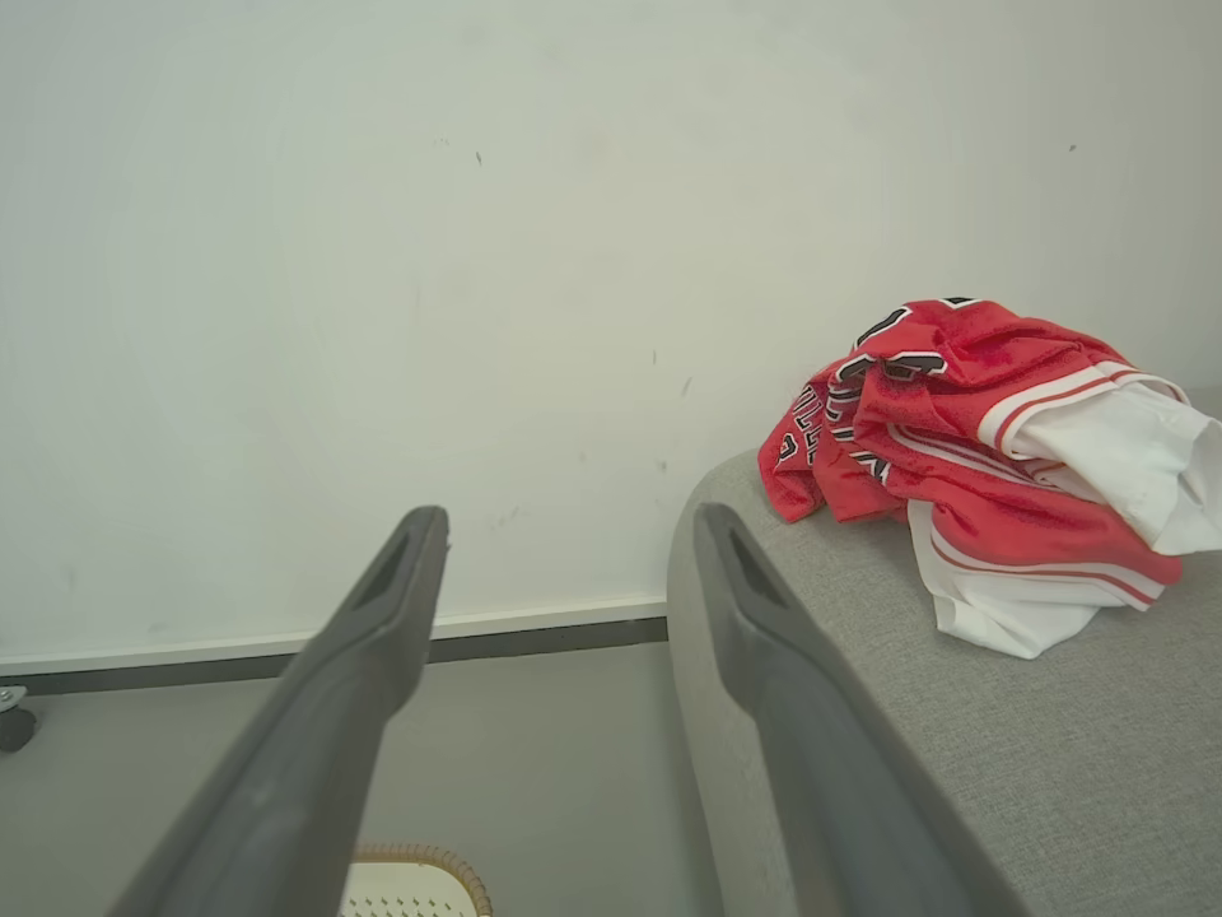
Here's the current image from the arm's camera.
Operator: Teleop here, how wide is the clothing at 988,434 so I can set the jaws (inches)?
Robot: 7.3in.
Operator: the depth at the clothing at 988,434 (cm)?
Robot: 30.8cm.
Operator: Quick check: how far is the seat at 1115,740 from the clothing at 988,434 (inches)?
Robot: 5.8in.
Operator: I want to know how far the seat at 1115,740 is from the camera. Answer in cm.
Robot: 24.5cm.
